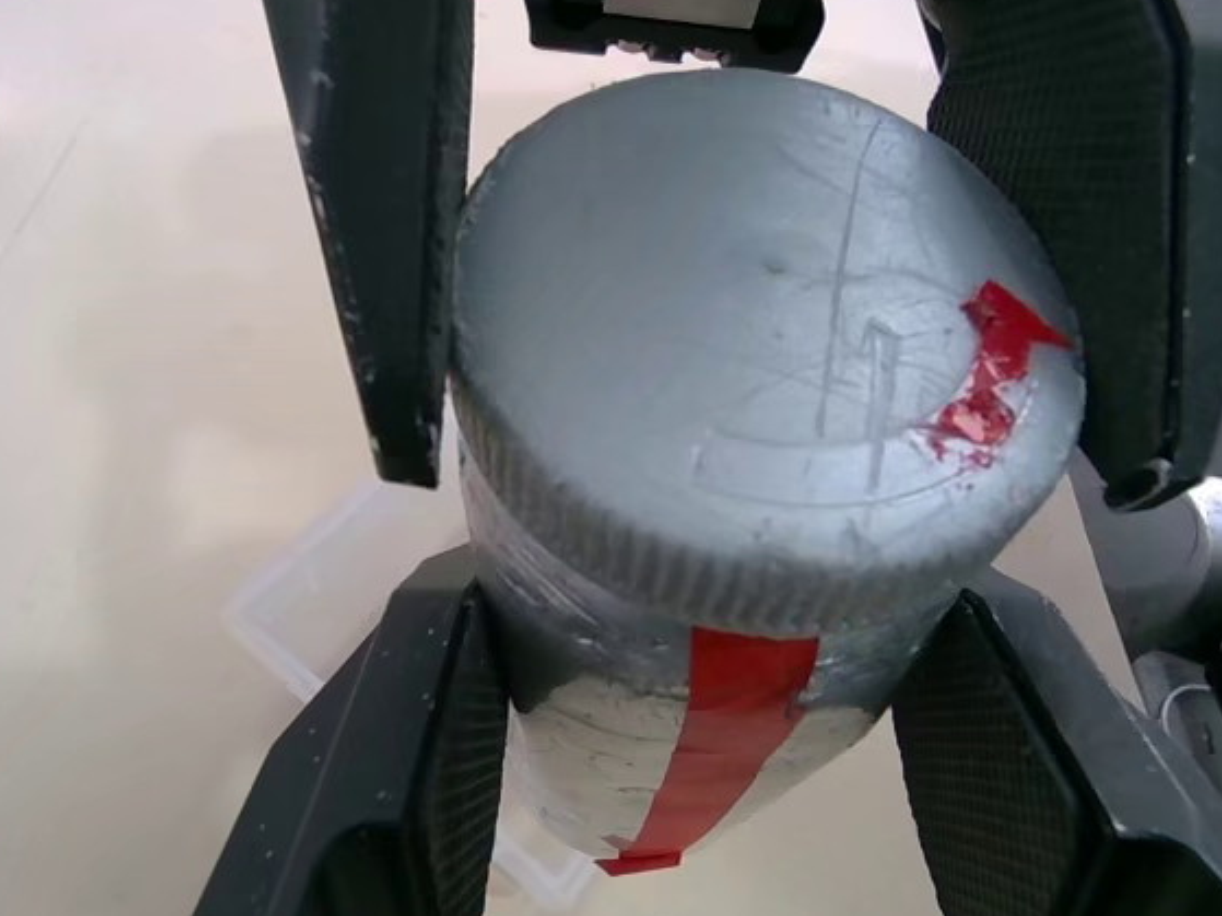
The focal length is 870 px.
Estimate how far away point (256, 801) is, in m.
0.062
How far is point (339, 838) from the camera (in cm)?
5.8
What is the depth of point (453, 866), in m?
0.068
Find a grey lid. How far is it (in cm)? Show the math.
Location: (720, 269)
Edges: (457, 341), (1077, 363)
Size in the image = √((1077 - 457)² + (363 - 341)²) = 620 px
True size ≈ 4.3 cm
Distance from the camera = focal length · true size / size in the image = 870 · 4.3 / 620 = 6.0 cm
